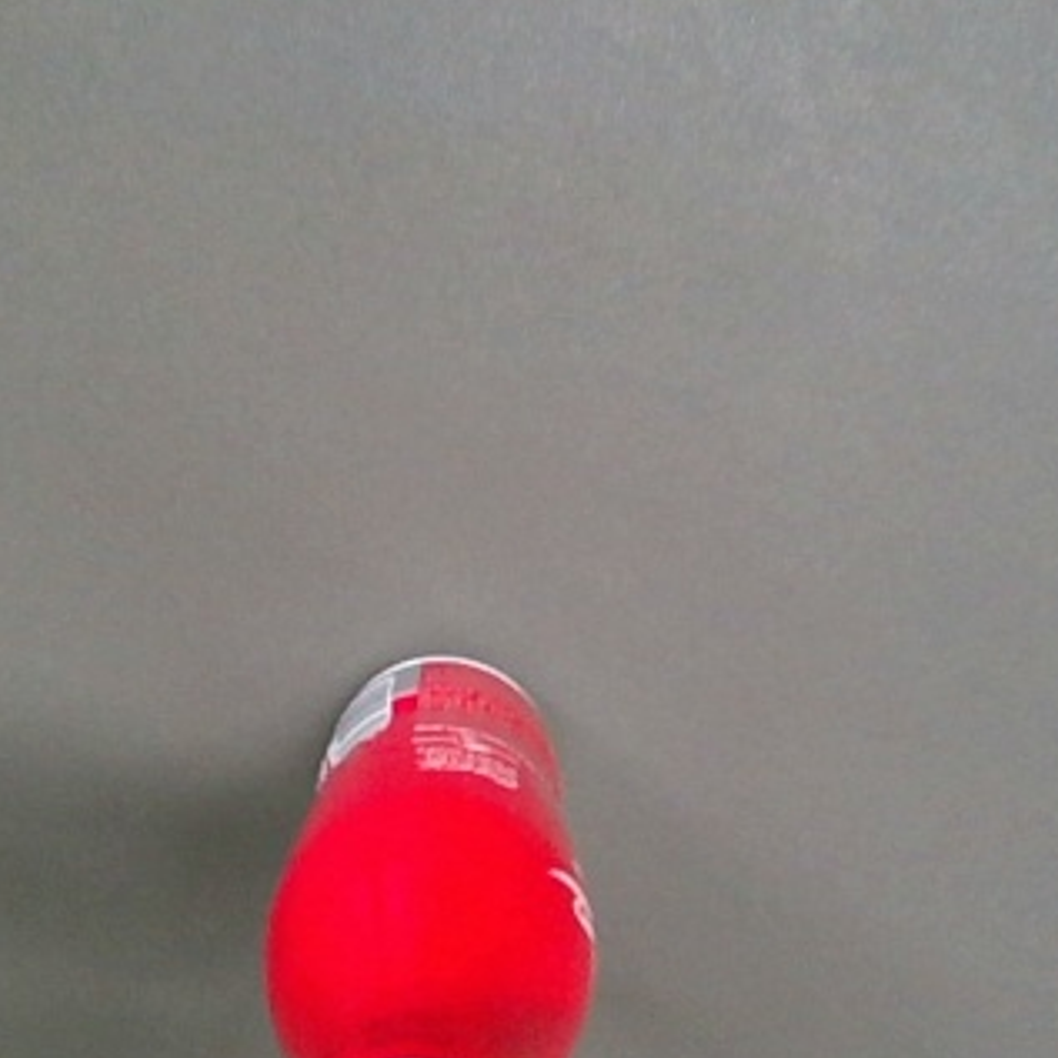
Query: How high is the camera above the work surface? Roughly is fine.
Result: 306 mm
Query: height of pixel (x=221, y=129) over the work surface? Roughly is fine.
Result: 0 mm
